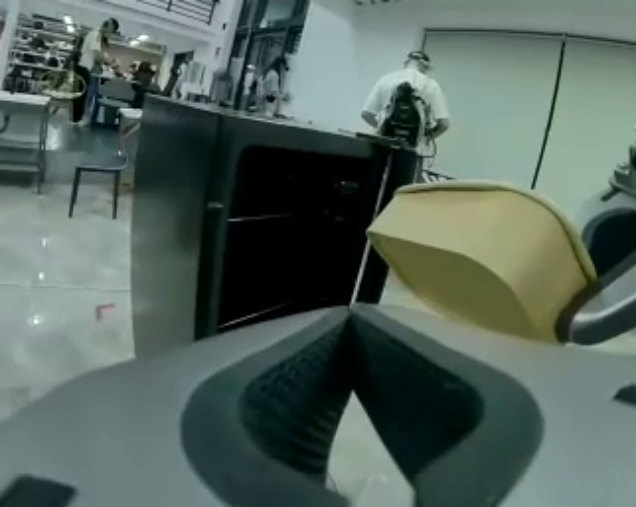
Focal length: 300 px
Looking at this photo, what's the depth of the surface at 376,24?
Answer:
The depth is 3.10 meters.
Give me the depth of the surface at 230,141.
Answer:
The camera is 0.32 meters from the surface at 230,141.
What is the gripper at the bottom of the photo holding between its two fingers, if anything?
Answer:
Nothing, it looks empty
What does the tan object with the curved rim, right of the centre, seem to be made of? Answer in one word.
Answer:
Paper
what depth is the surface at 328,72 at
Answer:
Roughly 3.80 meters.
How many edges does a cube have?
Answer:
A cube has twelve edges.
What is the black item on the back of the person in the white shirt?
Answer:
It looks like a backpack.
